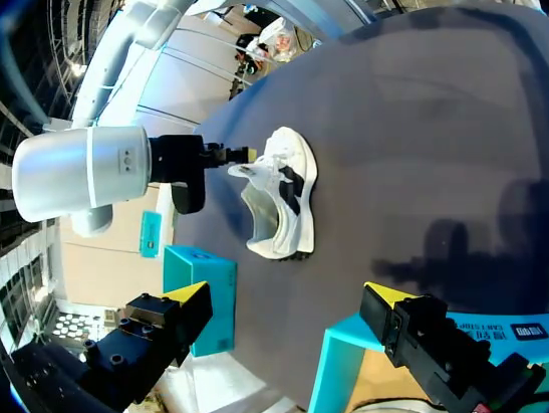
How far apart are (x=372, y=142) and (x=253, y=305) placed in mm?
483

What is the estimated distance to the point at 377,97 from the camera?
34.0 cm

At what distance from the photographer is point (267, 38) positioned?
1.851 meters

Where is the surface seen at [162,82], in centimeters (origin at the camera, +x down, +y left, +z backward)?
(-139.5, 130.5, -187.3)

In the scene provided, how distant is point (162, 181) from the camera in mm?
250

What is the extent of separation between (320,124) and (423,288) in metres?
0.387

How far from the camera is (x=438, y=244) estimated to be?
0.238 metres

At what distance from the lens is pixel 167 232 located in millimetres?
1759

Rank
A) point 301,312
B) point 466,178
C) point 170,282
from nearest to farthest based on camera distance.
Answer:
point 466,178, point 301,312, point 170,282

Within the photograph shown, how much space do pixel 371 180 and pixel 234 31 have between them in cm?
327.3

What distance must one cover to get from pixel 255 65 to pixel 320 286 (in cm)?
274.6

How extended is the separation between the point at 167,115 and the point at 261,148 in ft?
6.543

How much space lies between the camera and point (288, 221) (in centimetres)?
37.7

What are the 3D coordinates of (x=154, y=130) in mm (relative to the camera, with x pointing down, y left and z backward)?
(-819, 1318, -1933)

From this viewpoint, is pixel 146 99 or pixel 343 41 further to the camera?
pixel 146 99

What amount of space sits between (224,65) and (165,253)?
8.673 feet

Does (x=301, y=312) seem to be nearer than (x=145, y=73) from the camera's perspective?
Yes

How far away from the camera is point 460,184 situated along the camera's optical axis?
0.221 meters

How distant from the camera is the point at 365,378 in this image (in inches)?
10.31

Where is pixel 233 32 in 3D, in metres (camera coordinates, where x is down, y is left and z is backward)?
(-2.547, 0.654, -2.309)

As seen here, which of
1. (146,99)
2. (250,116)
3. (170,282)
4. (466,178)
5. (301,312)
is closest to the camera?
(466,178)

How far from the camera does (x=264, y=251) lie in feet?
1.216

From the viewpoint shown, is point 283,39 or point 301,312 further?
point 283,39
